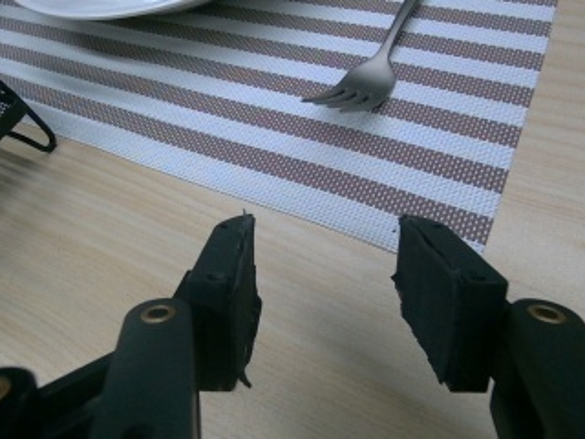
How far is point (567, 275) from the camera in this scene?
0.130 metres

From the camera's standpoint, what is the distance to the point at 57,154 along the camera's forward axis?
197 millimetres

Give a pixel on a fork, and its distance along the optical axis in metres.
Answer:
(368,85), 0.181 metres

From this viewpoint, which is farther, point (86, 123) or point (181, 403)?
point (86, 123)

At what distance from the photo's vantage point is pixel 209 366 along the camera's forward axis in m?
0.073

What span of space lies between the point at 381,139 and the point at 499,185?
0.050 meters

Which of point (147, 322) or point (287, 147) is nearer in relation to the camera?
point (147, 322)

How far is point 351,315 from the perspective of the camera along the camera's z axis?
13.5cm

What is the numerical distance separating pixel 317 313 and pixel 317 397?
27 millimetres

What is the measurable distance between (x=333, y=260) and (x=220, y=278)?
8.0 centimetres

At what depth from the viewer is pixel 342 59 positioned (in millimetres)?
196

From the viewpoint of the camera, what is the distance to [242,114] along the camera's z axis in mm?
189

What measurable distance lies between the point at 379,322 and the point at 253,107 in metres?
0.116

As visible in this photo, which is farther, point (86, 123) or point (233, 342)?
point (86, 123)

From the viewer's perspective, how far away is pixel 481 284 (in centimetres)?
6.9

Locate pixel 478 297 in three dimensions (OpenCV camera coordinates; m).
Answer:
(0.032, 0.014, 0.069)

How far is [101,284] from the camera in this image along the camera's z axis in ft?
0.514

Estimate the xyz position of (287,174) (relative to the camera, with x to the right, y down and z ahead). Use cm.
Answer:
(-0.2, -1.9, 16.8)
